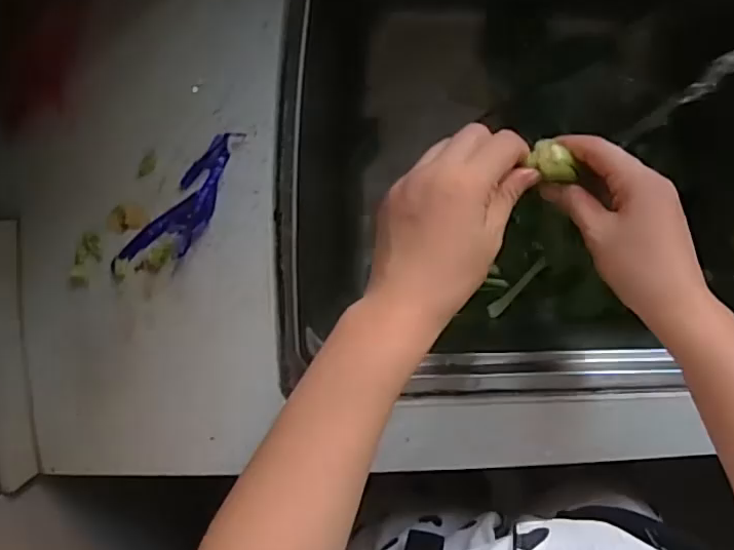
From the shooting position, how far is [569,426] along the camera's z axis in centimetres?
47.4

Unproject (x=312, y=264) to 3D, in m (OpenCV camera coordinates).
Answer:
(-0.057, -0.012, 0.660)

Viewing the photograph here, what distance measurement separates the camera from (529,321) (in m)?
0.657

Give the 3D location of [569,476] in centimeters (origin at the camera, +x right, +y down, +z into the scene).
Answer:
(22.6, 22.9, 66.3)

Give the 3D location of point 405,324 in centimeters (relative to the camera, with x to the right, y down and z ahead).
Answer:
(2.1, 2.7, 33.7)

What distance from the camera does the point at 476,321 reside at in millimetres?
662

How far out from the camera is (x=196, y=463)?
19.74 inches

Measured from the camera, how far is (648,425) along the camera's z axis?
465mm

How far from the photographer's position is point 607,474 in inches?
26.27

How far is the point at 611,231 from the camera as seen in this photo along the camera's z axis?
0.339m

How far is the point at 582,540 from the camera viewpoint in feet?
1.001

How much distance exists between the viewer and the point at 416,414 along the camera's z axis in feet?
1.617
